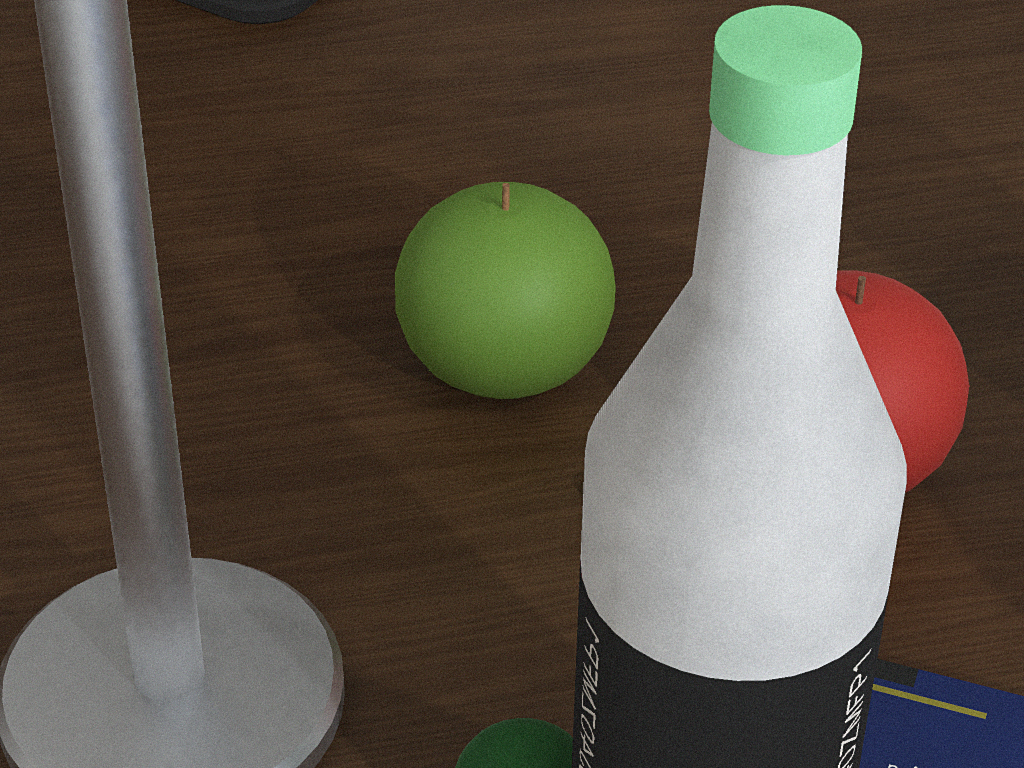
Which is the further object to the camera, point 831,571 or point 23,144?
point 23,144

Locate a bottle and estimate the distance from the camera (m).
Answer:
(745, 453), 0.508 m

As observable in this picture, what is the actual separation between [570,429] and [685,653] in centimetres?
29.6

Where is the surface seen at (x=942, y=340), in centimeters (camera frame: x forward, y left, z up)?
(76.7, -14.3, 1.4)

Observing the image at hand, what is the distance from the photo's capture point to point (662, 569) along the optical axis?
524 millimetres

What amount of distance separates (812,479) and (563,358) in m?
0.302

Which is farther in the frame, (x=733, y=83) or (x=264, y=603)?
(x=264, y=603)

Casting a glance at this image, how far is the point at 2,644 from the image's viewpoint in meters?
0.748

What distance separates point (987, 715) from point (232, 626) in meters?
0.238

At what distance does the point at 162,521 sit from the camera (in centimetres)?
66.4

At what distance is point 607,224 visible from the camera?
92.2 cm

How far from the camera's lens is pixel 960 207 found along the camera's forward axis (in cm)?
93.3

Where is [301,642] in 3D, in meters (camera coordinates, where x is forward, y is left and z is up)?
(0.731, 0.067, -0.082)

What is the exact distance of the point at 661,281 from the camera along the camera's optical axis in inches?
35.24

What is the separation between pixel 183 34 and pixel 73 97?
0.469 m

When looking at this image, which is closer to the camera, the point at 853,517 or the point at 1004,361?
the point at 853,517

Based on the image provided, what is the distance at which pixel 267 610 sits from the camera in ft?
2.433

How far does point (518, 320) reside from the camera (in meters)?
0.793
